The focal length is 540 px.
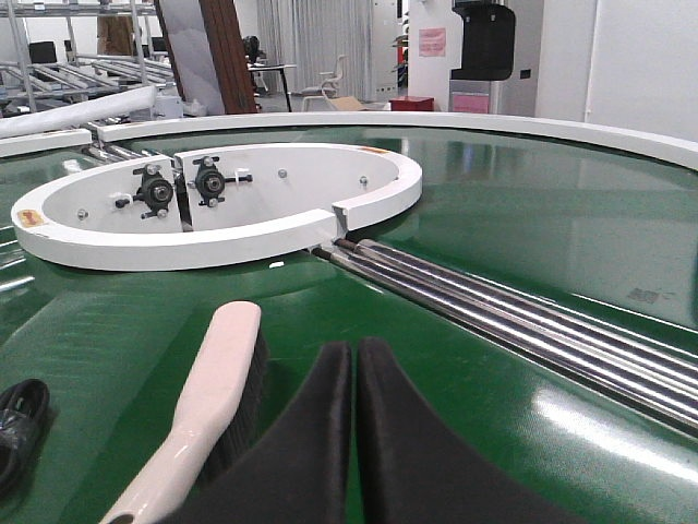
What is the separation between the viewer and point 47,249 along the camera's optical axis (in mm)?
658

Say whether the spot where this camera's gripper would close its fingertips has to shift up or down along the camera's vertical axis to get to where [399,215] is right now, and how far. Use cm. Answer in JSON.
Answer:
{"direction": "up", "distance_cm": 7.4}

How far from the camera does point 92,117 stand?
73.35 inches

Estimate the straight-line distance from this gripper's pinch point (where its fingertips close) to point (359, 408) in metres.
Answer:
0.018

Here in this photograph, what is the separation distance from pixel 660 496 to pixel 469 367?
0.155m

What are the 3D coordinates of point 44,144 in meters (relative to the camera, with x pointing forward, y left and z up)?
(1.374, 0.770, 0.253)

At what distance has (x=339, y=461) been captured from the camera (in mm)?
79

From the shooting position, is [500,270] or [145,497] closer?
[145,497]

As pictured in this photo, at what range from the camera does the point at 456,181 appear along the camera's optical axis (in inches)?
39.19

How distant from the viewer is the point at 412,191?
0.814 meters

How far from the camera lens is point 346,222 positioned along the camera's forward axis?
70.9cm

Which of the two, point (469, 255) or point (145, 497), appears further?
point (469, 255)

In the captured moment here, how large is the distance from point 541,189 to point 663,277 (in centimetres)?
37.1

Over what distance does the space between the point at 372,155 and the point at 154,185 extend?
424mm

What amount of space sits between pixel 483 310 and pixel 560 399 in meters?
0.143

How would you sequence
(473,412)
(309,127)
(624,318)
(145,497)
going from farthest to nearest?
(309,127)
(624,318)
(473,412)
(145,497)

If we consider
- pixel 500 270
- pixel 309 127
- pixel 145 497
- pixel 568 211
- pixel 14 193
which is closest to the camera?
pixel 145 497

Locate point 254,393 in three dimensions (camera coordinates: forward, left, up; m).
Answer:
(0.325, 0.057, -0.089)

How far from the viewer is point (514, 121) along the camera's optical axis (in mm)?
1439

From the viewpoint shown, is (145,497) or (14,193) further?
(14,193)

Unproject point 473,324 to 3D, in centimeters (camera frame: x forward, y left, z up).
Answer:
(49.5, -11.5, -7.4)

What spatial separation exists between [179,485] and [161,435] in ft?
0.572

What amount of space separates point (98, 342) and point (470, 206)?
56.6 cm

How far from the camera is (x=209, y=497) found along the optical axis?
0.065 metres

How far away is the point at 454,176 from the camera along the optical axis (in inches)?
41.00

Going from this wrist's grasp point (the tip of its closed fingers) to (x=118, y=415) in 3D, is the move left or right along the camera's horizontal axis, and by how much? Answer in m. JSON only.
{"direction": "left", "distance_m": 0.167}

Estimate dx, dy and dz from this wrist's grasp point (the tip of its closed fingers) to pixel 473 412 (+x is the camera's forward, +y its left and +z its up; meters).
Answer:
(0.255, -0.087, -0.086)
